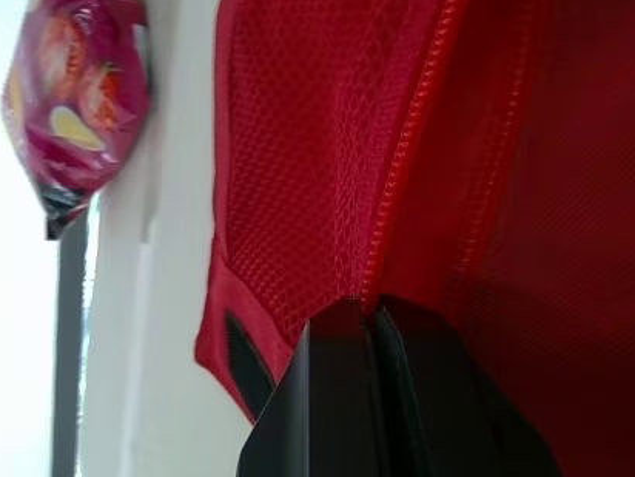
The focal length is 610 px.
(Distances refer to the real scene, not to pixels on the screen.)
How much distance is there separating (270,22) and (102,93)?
23.7cm

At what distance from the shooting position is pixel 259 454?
6.6 cm

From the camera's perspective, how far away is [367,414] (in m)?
0.065

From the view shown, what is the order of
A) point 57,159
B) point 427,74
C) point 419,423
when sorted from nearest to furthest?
point 419,423, point 427,74, point 57,159

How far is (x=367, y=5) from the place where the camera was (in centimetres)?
11.6

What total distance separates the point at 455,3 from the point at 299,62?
5.2cm

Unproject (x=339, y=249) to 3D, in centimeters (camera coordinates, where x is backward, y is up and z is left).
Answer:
(-11.8, -0.2, -0.4)

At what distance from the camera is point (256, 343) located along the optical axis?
14.4cm

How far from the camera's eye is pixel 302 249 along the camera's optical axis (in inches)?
5.19

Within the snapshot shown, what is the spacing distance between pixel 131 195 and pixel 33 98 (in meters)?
0.089

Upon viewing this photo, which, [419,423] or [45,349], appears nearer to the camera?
[419,423]

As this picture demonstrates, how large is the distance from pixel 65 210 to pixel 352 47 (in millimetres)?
404

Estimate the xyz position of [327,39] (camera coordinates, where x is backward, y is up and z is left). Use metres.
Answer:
(-0.127, 0.041, -0.002)

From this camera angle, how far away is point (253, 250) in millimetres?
141

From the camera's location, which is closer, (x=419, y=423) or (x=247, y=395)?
(x=419, y=423)

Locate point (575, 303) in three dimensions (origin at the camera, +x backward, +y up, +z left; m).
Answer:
(-0.099, -0.011, -0.042)

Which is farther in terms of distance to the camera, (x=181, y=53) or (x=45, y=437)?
(x=45, y=437)

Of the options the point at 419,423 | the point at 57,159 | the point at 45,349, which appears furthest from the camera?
the point at 45,349

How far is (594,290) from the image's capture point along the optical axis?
99 mm

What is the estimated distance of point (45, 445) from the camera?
74.6cm

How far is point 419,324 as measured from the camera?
0.263ft

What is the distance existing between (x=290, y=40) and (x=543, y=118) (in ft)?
0.205
